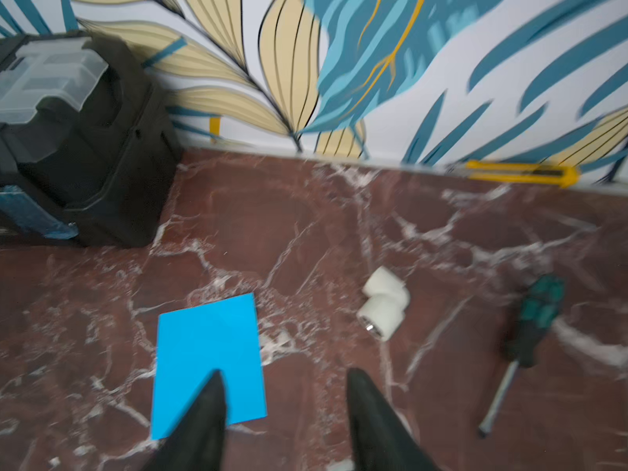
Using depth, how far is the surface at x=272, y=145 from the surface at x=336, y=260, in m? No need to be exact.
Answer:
0.23
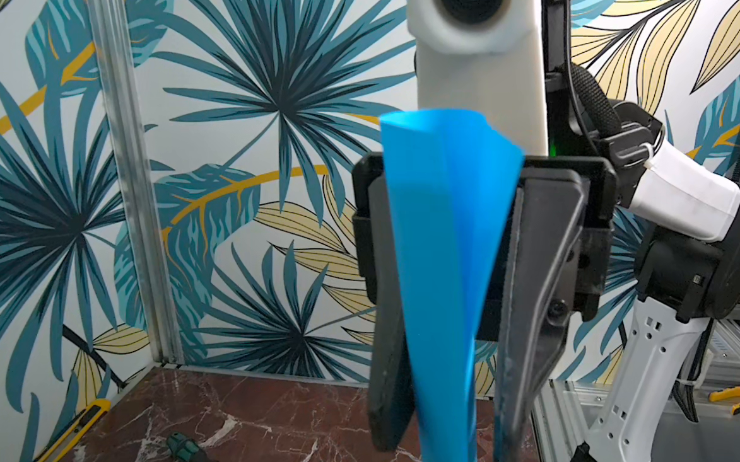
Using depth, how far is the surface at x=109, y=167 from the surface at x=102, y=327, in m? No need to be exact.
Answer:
0.25
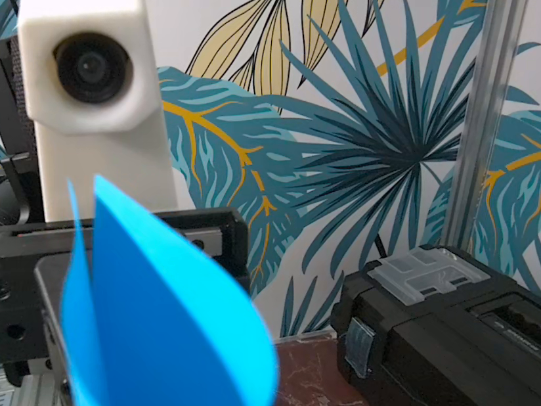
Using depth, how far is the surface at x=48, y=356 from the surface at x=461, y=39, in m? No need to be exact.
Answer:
0.74
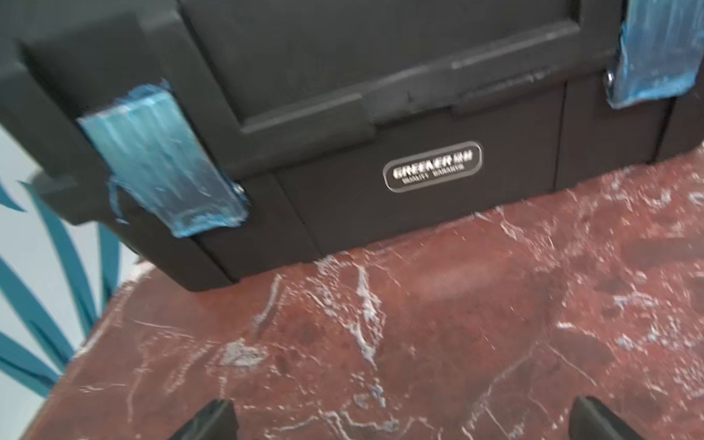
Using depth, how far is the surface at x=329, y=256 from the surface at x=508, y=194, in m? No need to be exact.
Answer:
0.14
